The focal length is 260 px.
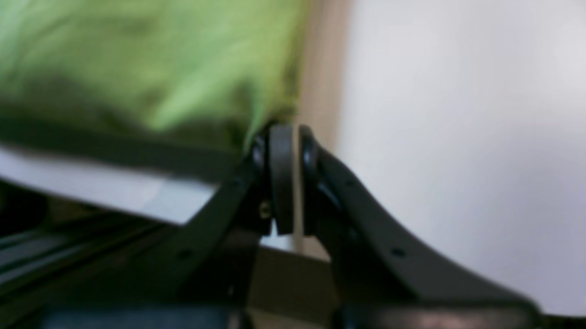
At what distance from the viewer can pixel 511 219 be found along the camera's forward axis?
0.120 m

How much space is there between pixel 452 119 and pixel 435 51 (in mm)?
34

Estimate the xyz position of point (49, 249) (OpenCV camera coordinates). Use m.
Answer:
(-0.230, 0.080, 0.240)

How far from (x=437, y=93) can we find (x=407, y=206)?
0.186 feet

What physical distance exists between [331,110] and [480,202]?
0.272 ft

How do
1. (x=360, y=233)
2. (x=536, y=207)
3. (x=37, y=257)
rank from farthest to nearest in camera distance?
1. (x=37, y=257)
2. (x=536, y=207)
3. (x=360, y=233)

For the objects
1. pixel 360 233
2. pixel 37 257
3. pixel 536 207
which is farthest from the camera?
pixel 37 257

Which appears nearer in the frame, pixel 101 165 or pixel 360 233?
pixel 360 233

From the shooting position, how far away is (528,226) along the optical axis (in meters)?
0.120

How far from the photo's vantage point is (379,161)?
12.5cm

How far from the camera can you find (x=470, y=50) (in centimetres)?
12.4

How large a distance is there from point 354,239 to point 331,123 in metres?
0.071

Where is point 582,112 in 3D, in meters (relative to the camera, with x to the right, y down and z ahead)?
(0.138, -0.025, 0.119)

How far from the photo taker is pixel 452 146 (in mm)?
123

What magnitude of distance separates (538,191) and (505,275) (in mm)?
43

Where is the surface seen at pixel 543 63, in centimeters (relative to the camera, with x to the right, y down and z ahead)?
(12.1, -4.9, 12.2)

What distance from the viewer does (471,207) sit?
0.396 ft

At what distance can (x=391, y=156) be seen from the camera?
0.410 feet

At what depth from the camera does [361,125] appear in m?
0.126

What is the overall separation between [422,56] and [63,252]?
0.334m

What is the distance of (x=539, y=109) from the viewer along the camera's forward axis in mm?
121

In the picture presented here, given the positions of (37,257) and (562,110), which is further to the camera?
(37,257)

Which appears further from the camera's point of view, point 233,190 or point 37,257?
point 37,257
